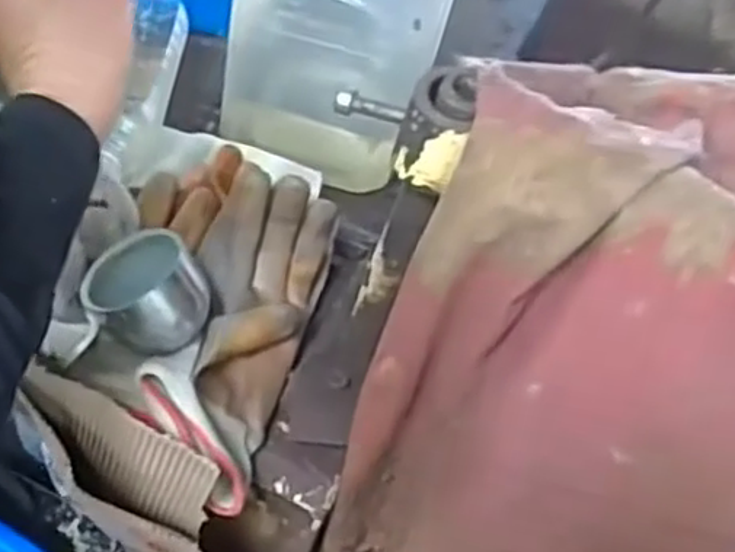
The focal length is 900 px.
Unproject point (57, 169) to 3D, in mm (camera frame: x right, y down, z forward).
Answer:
(-123, -42, 341)

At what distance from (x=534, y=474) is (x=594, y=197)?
120 millimetres

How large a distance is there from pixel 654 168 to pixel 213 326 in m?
0.234

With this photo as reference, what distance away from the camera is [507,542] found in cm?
42.0

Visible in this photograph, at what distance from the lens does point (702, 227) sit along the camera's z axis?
0.395m

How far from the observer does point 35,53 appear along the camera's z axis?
0.357m

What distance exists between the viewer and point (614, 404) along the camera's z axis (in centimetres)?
40.3

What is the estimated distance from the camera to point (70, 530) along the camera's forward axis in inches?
25.55

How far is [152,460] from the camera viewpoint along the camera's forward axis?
44.2cm

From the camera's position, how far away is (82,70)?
360 mm

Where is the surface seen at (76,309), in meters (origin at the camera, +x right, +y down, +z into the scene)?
(-0.165, 0.019, 0.485)

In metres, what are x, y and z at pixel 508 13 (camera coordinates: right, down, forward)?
(0.114, -0.227, 0.855)

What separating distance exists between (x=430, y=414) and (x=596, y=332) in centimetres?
11.0

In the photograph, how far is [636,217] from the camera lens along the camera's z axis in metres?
0.399

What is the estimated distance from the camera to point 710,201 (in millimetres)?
404

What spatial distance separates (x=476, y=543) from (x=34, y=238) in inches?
9.62
